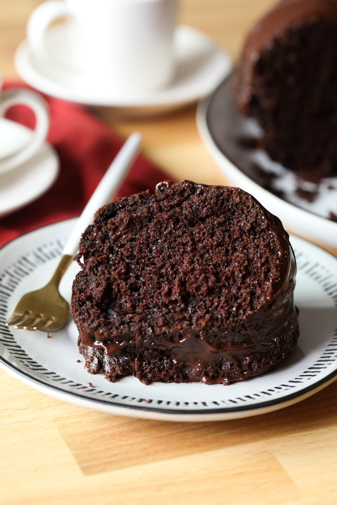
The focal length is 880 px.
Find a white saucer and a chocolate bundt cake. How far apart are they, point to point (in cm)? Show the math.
White saucer: at (80, 90), depth ≈ 62.0 cm
Chocolate bundt cake: at (184, 288), depth ≈ 37.6 cm
Gap in the image plane ≈ 14.6 cm
Depth gap = 62.0 - 37.6 = 24.4 cm
Distance = √(gap in the image plane² + depth gap²) = √(14.6² + 24.4²) = 28.4 cm
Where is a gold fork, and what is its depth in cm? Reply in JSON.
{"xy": [49, 297], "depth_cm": 41.1}
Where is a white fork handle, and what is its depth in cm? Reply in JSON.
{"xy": [105, 190], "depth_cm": 46.2}
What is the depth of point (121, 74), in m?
0.610
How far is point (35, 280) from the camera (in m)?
0.427
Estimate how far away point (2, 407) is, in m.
0.375
